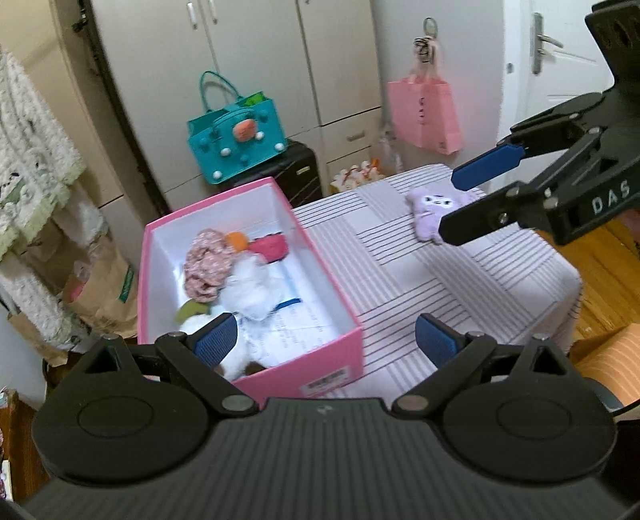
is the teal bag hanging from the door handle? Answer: no, it isn't
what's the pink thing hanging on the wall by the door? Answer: a pink bag
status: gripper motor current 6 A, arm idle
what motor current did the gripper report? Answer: The gripper reported a motor current of 6 A.
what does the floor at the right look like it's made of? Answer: The floor looks like it's made of wood.
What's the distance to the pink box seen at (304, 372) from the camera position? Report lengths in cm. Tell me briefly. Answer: The z-distance from the camera to the pink box seen at (304, 372) is 23.4 cm.
